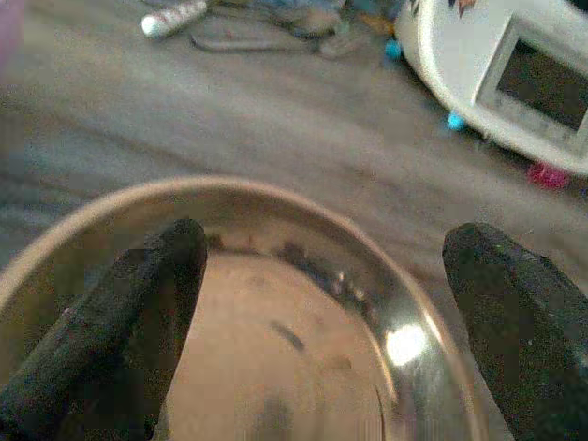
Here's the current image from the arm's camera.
[request] How much distance lies between the spot at pixel (155, 303) and the spot at pixel (191, 407), point to point (mm)?
[reply] approximately 73 millimeters
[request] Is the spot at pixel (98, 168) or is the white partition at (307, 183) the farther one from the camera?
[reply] white partition not visible
